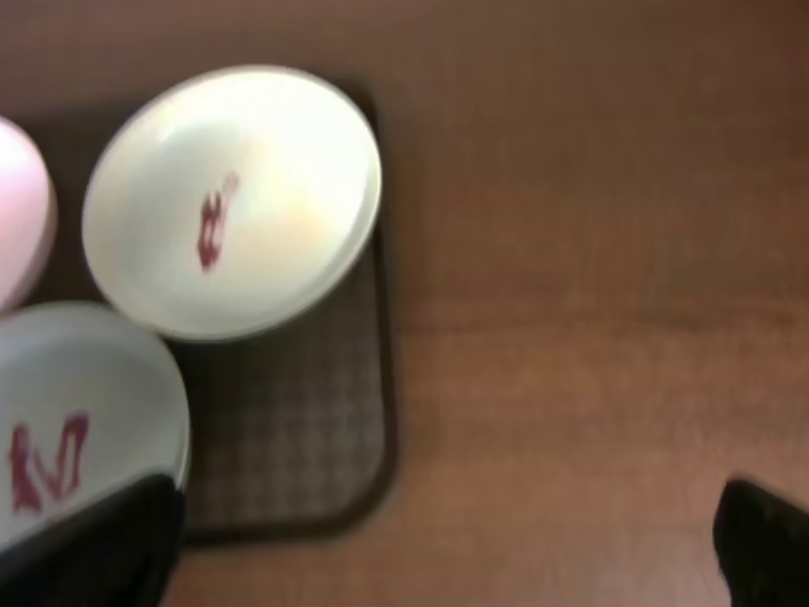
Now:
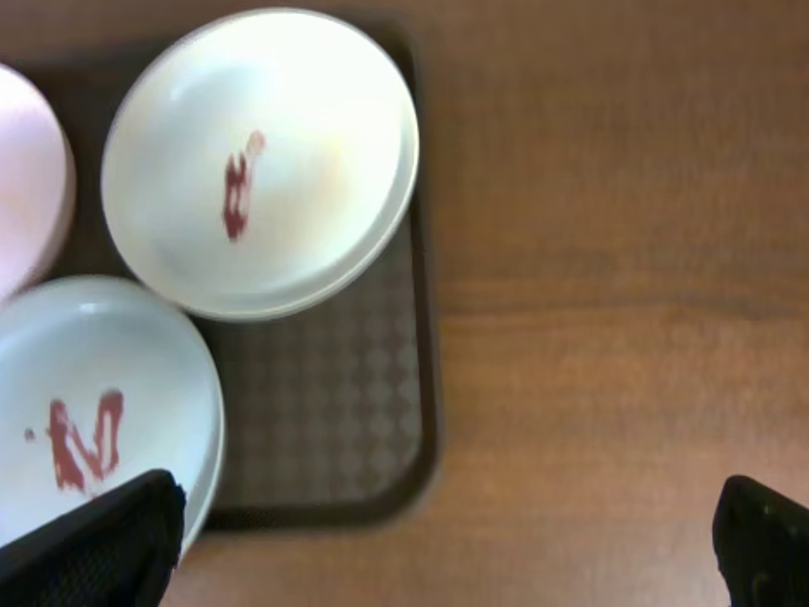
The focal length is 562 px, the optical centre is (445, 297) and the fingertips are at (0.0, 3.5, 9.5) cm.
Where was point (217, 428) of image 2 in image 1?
[182, 447]
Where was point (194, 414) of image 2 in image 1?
[160, 436]
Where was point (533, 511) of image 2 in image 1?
[494, 518]
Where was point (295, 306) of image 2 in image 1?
[263, 327]
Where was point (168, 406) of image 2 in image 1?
[134, 428]
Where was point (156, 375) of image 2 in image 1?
[124, 398]
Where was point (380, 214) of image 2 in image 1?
[344, 243]
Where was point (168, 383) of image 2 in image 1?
[136, 406]
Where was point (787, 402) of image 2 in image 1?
[728, 406]
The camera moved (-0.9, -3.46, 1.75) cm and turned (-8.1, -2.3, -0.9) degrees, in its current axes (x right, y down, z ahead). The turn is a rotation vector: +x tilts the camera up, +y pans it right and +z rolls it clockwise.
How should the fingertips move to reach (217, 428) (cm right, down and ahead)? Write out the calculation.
Match in image 1: (182, 447)
Lens distortion: small
Corrected for the turn = (182, 447) rotated by (8.1, 2.3, 0.9) degrees = (214, 359)
Disparity in y = 359 − 428 = -69 px
Pixels from centre = 359 − 297 = 62 px
Depth = (focal length × move down − pixels from centre × move ahead) ÷ disparity = (562 × (-3.46) − 62 × 1.75) ÷ (-69) = (-1944.52 − 108.5) ÷ (-69) = -2053.02 ÷ (-69) = 29.8 cm
Right of the camera = (x − centre x) × depth ÷ focal length = (217 − 445) × 29.8 ÷ 562 = -12.1 cm
Down from the camera = (y − centre y) × depth ÷ focal length = (428 − 297) × 29.8 ÷ 562 = 6.9 cm
From the fingertips = (right, down, depth) − fingertips = (-12.1, 6.9, 29.8) − (0.0, 3.5, 9.5) = (-12.1, 3.4, 20.3) cm
Would closing now pinch that exact spot? no
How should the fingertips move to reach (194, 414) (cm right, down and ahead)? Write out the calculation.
Match in image 1: (160, 436)
Lens distortion: small
Corrected for the turn = (160, 436) rotated by (8.1, 2.3, 0.9) degrees = (193, 348)
Disparity in y = 348 − 414 = -66 px
Pixels from centre = 348 − 297 = 51 px
Depth = (focal length × move down − pixels from centre × move ahead) ÷ disparity = (562 × (-3.46) − 51 × 1.75) ÷ (-66) = (-1944.52 − 89.25) ÷ (-66) = -2033.77 ÷ (-66) = 30.8 cm
Right of the camera ≈ -13.9 cm
Down from the camera ≈ 6.5 cm
From the fingertips = (right, down, depth) − fingertips = (-13.9, 6.5, 30.8) − (0.0, 3.5, 9.5) = (-13.9, 3.0, 21.3) cm
Would closing now pinch that exact spot? no
